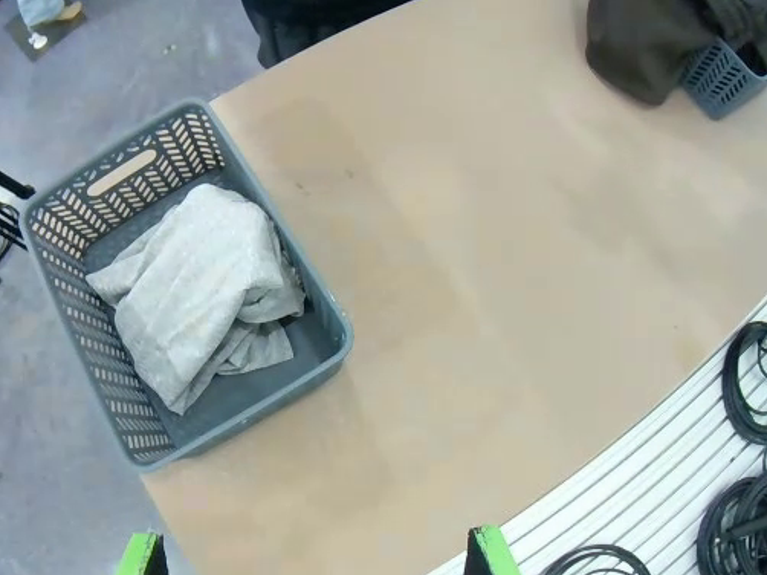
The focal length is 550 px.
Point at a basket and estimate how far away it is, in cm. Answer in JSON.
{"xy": [83, 220], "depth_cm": 56.9}
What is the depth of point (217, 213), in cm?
49.2
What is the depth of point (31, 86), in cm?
173.2
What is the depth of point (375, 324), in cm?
57.3
